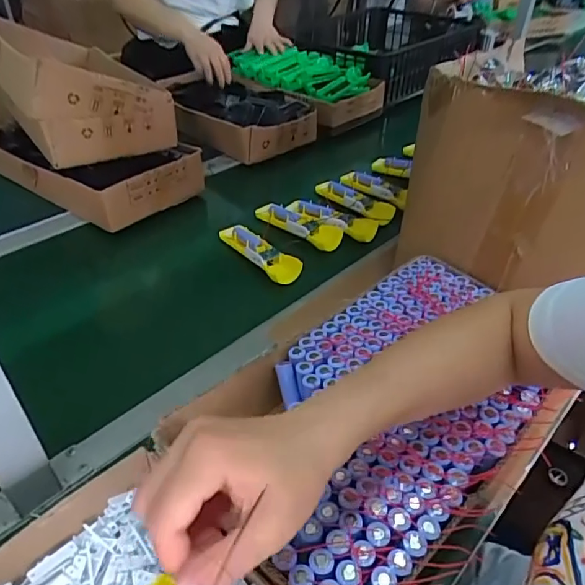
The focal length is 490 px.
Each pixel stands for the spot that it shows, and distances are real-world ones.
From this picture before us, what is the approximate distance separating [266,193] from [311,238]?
10.93 inches

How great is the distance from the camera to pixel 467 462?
1.364 feet

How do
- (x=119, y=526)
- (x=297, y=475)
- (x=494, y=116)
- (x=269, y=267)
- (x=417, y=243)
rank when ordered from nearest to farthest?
(x=297, y=475) → (x=119, y=526) → (x=494, y=116) → (x=417, y=243) → (x=269, y=267)

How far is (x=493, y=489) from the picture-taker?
1.302 ft

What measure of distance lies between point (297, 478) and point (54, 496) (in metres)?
0.297

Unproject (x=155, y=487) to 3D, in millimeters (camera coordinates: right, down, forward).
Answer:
(-72, 102, 258)

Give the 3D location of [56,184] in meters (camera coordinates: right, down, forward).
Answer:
(-0.373, -0.170, 0.777)

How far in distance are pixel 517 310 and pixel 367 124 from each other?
76.6cm

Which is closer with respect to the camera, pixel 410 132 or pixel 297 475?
pixel 297 475

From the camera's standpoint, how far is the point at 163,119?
0.755 m

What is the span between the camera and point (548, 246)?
0.535 m

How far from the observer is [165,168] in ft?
2.522

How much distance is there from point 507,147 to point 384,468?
343 mm

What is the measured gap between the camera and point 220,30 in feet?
3.219

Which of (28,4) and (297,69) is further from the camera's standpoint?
(28,4)

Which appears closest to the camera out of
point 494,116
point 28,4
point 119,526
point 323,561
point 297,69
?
point 323,561

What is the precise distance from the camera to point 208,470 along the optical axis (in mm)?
259

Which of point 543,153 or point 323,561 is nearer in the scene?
point 323,561

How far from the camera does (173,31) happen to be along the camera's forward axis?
910 millimetres

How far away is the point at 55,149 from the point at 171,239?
21.5cm

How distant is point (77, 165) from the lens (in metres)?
0.737

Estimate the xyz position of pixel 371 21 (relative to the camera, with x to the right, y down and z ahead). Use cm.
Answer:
(23.7, -81.4, 147.7)

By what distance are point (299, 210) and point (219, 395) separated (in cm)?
41.8
